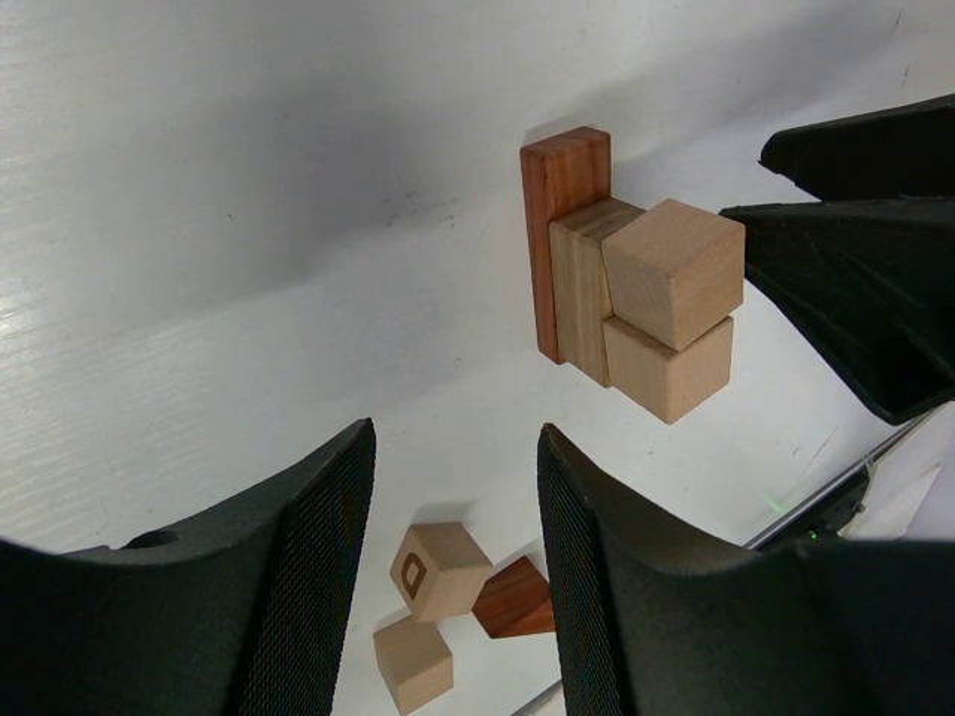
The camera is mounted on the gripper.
* **the plain tan cube near (678,260) ahead of fingertips along the gripper's pointing direction:** 2 inches.
* **L/R of the plain tan cube near (678,260) w.r.t. gripper:** Right.
